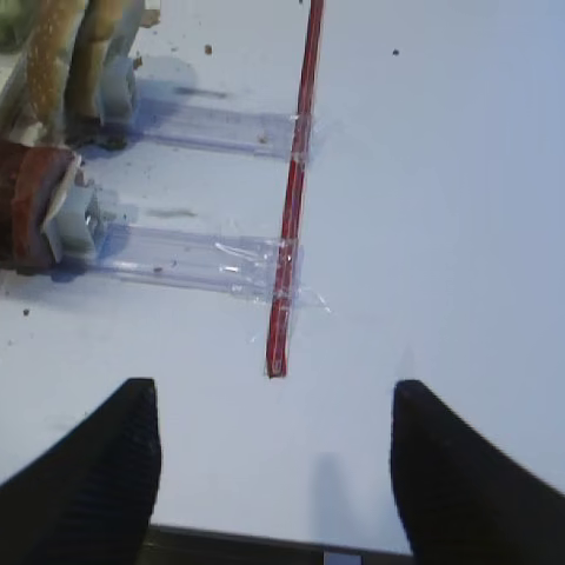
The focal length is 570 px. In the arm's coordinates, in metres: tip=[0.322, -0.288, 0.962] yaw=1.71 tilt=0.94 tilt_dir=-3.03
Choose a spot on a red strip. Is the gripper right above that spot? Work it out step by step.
Red strip: pixel (300, 147)
Going straight down, the gripper lands at: (259, 536)
Error right in the image ≈ 0.024 m
Error up in the image ≈ 0.244 m
Image right, in the arm's axes = (cos(yaw), sin(yaw)) = (cos(1.71), sin(1.71)) = (-0.139, 0.990)
Image up, in the arm's axes = (-sin(yaw), cos(yaw)) = (-0.990, -0.139)
Move = error right × image right + error up × image up = 0.024 × (-0.139, 0.990) + 0.244 × (-0.990, -0.139) = (-0.245, -0.010) m
Goal = tip + move = (0.322, -0.288) + (-0.245, -0.010) = (0.077, -0.298) m
Distance to move = √((-0.245)² + (-0.010)²) = 0.245 m
Lined up (within 0.02 m)? 0.245 ≥ 0.02, so no
